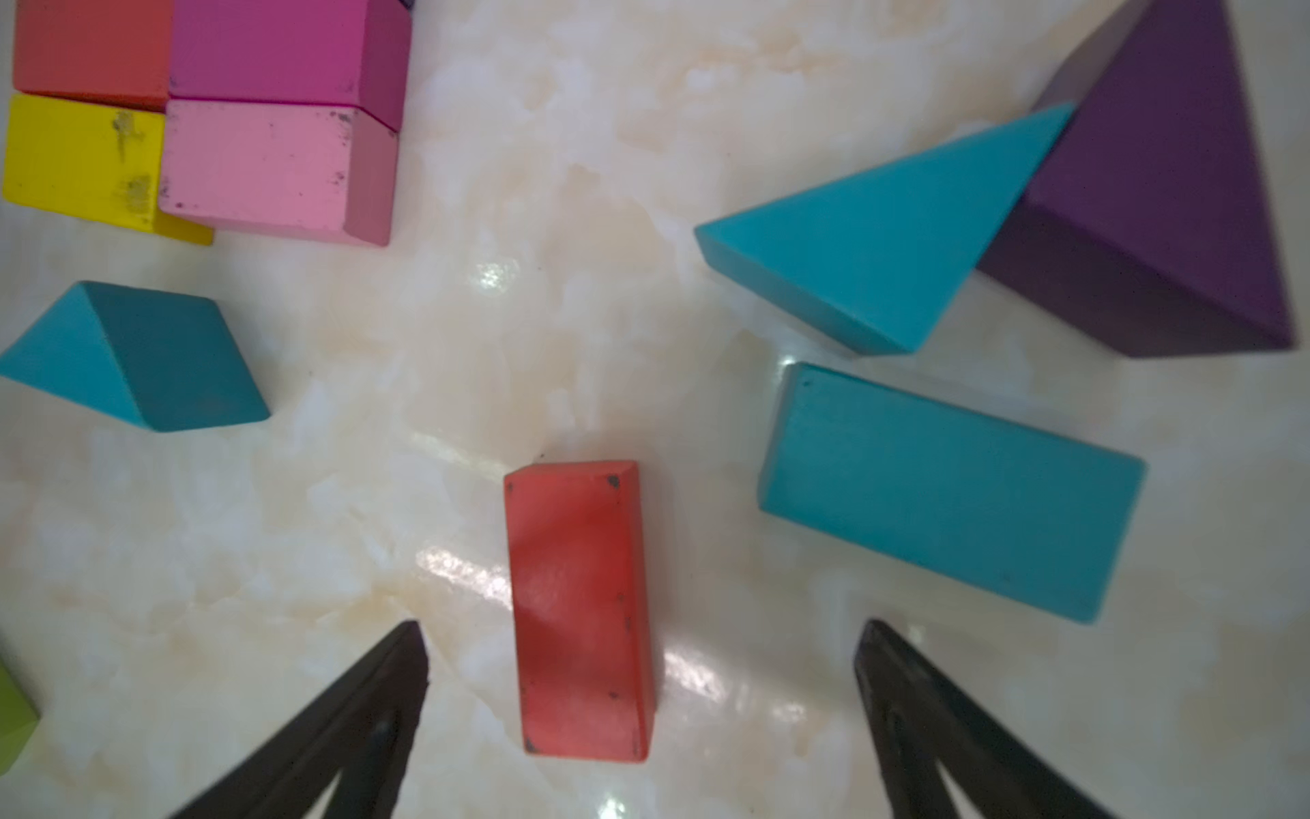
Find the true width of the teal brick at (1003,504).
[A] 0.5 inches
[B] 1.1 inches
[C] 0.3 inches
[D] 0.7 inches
[B] 1.1 inches
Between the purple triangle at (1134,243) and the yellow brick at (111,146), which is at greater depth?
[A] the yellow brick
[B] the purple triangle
[A] the yellow brick
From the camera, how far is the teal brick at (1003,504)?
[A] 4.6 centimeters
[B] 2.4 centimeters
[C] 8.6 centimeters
[C] 8.6 centimeters
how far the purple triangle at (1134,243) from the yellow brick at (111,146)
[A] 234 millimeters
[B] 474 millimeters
[A] 234 millimeters
